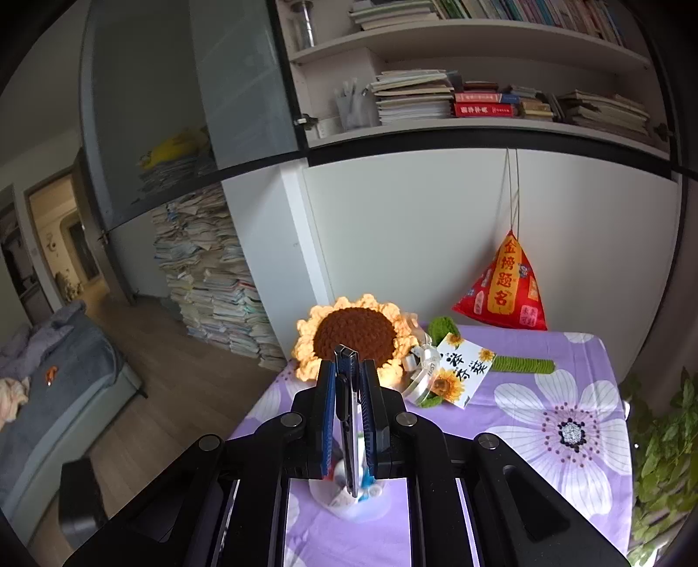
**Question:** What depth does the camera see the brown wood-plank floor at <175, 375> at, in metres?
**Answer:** 1.278 metres

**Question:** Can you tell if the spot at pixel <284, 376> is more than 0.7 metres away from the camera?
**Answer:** no

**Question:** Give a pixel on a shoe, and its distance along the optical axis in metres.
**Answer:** I'd need a view that shows the shoe, and this one doesn't.

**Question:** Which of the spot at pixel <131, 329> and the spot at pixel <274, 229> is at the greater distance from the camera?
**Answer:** the spot at pixel <131, 329>

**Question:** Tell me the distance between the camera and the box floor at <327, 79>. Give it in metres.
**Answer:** I can't spot any box floor.

